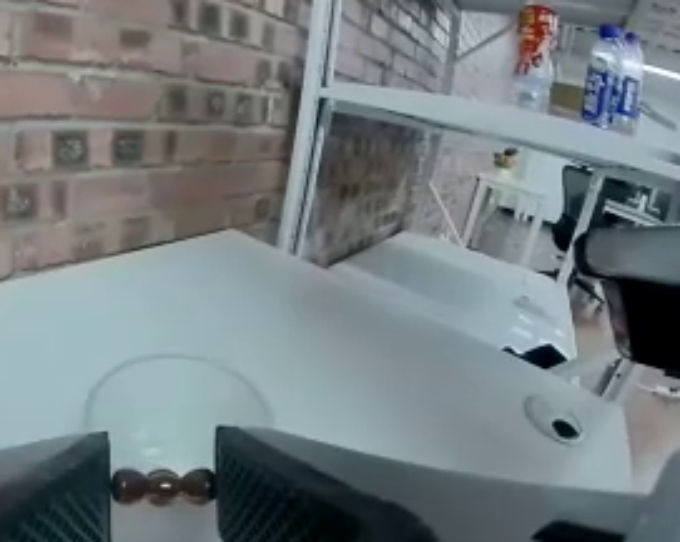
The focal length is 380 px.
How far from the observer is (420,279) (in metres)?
1.107

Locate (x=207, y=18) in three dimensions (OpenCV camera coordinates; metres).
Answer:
(-0.153, -0.346, 0.431)

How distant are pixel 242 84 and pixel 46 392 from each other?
20.14 inches

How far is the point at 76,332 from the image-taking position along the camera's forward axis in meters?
0.289

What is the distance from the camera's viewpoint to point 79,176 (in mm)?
350

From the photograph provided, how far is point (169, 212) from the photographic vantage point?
1.647ft

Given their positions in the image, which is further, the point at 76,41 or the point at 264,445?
the point at 76,41

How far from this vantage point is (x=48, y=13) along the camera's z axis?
24.7cm

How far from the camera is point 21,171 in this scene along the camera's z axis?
0.932ft

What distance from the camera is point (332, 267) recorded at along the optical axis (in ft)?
3.397

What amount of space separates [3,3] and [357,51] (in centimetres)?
75.6

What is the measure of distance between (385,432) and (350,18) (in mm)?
794

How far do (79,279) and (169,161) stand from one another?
20.8 cm

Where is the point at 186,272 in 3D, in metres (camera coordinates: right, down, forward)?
(-0.191, 0.004, 0.460)

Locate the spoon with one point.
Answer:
[164,488]

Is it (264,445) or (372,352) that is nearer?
(264,445)

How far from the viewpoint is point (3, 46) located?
219mm

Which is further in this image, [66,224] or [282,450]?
[66,224]
